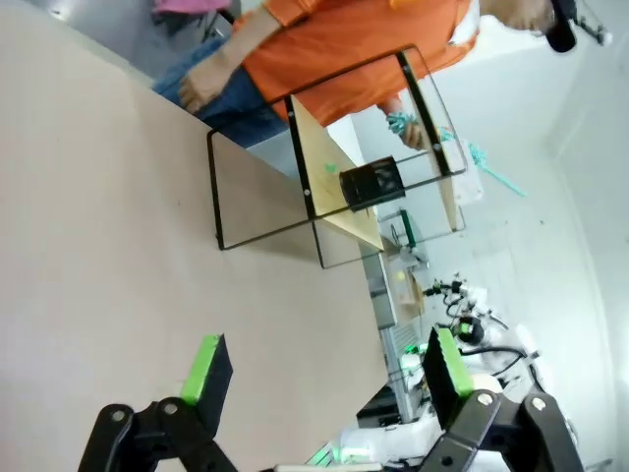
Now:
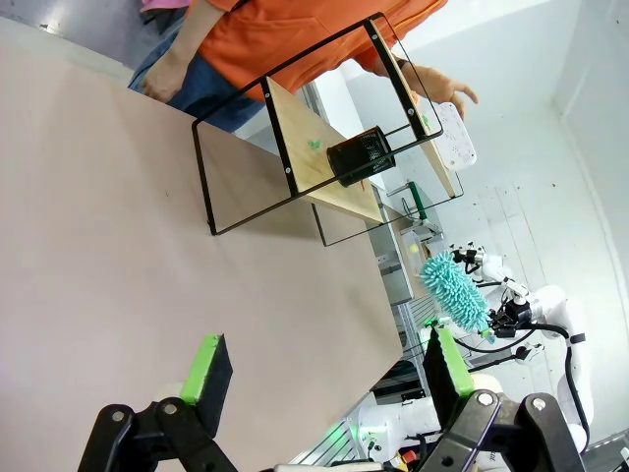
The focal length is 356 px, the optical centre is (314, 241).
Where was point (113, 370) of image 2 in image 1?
[117, 383]
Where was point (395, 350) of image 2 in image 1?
[380, 376]
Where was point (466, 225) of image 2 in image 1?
[453, 257]
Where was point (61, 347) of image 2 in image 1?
[64, 356]
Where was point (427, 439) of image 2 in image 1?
[410, 462]
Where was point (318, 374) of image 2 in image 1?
[311, 396]
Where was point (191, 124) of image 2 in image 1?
[206, 134]
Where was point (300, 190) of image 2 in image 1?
[317, 213]
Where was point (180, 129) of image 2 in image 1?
[195, 138]
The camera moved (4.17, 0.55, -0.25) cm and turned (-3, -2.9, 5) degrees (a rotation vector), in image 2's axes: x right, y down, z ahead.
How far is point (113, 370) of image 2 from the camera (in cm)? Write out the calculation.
Same point in image 1: (117, 383)
Lens distortion: too large to triangulate
Depth ≈ 31.1 cm
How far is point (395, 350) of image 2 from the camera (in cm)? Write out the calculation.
Same point in image 1: (380, 376)
Lens distortion: too large to triangulate
Depth ≈ 109.3 cm
